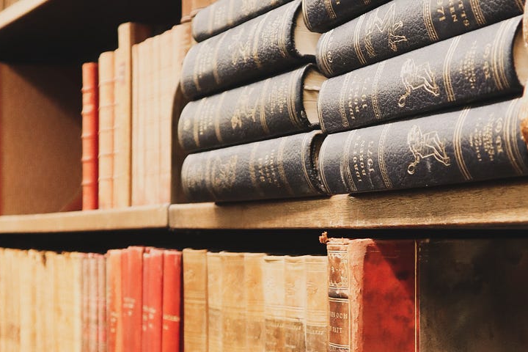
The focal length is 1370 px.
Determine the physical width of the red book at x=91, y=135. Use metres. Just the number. 0.027
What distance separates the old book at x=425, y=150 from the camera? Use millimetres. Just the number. 1316
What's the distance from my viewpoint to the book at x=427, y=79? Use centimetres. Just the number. 131.9
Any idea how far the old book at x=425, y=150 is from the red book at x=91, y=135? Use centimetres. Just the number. 91.2
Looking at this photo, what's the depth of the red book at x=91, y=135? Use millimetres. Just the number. 2086
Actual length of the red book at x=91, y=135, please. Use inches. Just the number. 8.8
